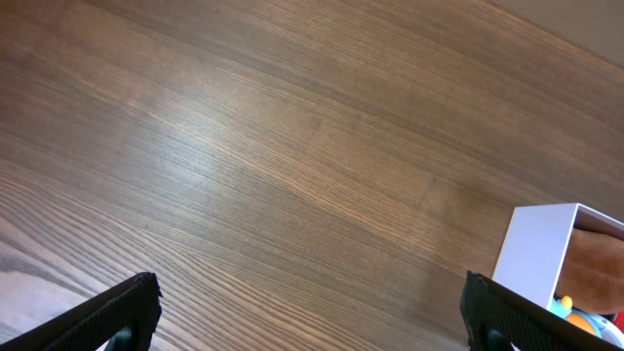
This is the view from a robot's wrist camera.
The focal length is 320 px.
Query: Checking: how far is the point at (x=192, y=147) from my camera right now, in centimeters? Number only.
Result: 39.3
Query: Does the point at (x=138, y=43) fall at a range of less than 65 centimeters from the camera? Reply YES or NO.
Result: YES
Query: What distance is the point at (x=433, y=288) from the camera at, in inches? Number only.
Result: 15.5
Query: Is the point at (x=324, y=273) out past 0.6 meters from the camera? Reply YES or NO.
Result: NO
